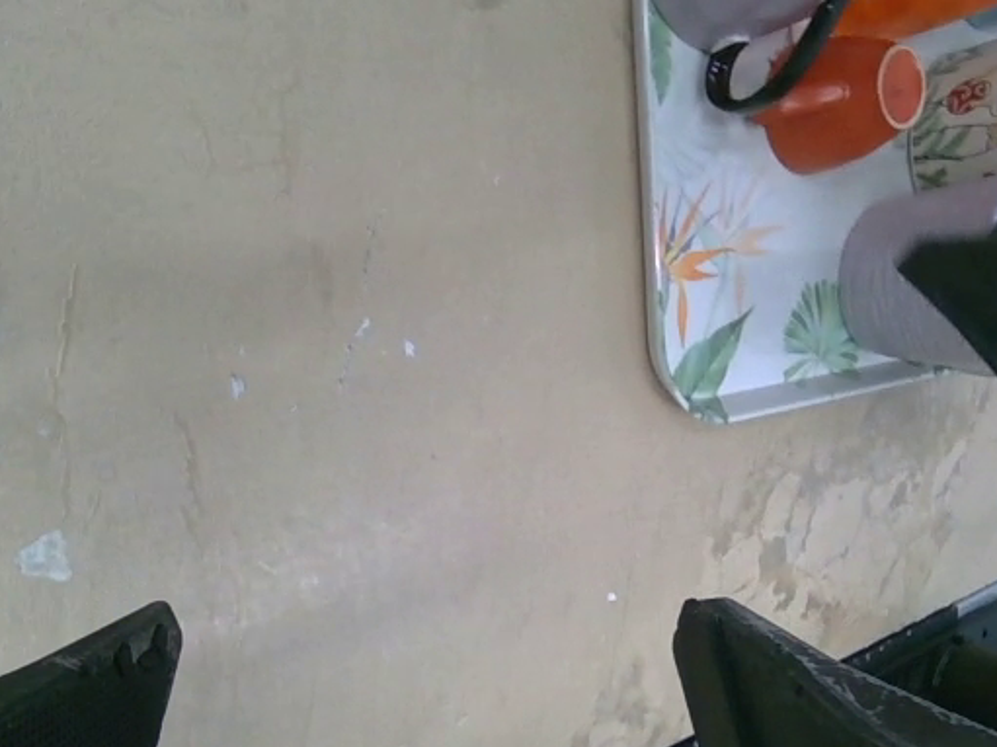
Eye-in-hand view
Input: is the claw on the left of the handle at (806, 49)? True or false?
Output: True.
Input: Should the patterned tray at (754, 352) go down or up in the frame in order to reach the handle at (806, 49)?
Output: up
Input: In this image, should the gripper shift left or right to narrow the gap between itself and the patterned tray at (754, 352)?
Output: right
